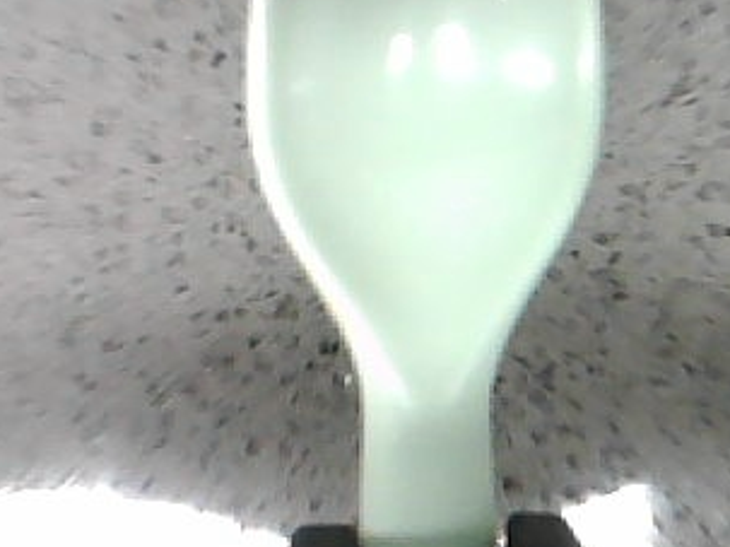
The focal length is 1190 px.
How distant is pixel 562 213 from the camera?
0.107 meters

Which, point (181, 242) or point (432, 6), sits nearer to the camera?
point (432, 6)

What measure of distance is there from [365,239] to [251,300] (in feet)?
0.303

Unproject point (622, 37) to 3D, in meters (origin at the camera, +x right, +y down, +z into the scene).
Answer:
(0.042, -0.038, 0.193)

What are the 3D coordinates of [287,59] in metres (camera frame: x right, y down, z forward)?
(-0.007, -0.019, 0.105)

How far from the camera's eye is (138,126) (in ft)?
0.642

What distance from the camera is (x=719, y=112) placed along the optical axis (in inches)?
7.60

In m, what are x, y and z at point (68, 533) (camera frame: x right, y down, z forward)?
(-0.048, 0.043, 0.198)

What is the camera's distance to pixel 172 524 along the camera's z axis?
0.197 meters

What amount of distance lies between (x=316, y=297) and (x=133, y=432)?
0.122 ft

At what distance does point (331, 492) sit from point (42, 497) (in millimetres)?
47

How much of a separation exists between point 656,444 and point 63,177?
0.348 feet

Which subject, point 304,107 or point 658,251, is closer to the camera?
point 304,107

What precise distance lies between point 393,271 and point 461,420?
0.015 m

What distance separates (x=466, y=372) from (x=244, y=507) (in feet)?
0.323

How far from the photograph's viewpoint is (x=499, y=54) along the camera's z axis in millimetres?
104

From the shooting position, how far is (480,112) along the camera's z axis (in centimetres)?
10.4

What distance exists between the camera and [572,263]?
0.638 ft

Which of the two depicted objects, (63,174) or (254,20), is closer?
(254,20)

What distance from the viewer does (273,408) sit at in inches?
7.72

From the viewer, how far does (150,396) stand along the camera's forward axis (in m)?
0.197
